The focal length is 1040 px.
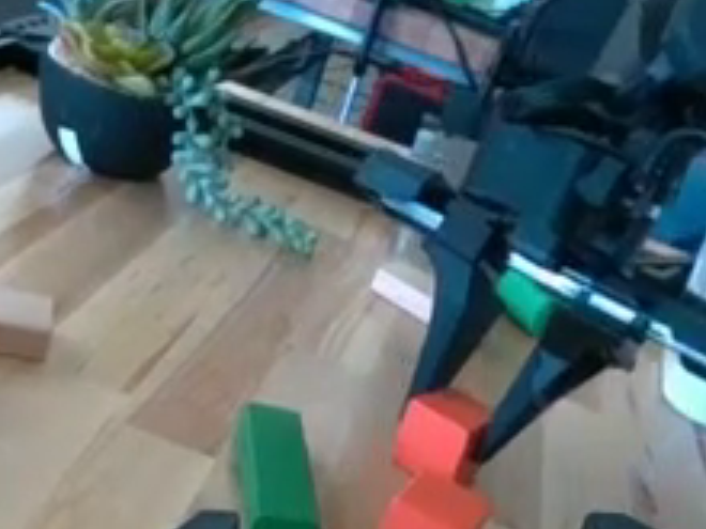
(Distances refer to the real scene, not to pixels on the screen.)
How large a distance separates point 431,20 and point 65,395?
1623 millimetres

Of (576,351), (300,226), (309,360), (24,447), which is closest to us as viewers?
(24,447)

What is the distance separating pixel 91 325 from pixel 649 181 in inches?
9.62

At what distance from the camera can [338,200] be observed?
0.74m

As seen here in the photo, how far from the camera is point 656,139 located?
40.4cm

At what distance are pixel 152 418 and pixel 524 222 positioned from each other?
17.0cm

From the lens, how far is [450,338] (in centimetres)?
43.8

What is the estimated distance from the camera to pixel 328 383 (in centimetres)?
48.7

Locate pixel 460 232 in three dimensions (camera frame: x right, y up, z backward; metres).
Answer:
(0.044, 0.012, -0.439)

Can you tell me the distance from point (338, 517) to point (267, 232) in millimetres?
269

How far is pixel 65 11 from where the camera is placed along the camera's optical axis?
0.64m

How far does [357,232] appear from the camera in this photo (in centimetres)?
69.2

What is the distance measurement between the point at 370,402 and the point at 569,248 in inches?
4.80

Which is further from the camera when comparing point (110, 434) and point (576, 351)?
point (576, 351)

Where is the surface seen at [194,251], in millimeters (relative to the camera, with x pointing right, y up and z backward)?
(-88, 6, -575)

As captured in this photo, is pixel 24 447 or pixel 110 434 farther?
pixel 110 434

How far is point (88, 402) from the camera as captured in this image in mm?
407

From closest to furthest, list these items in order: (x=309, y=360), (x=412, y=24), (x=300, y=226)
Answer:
(x=309, y=360) < (x=300, y=226) < (x=412, y=24)

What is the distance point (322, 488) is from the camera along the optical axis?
40.5 cm

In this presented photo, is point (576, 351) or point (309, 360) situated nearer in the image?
point (576, 351)

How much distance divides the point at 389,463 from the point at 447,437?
0.133ft

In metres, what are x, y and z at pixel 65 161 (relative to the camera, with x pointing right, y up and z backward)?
(-0.174, 0.061, -0.635)

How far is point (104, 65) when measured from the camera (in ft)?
1.98
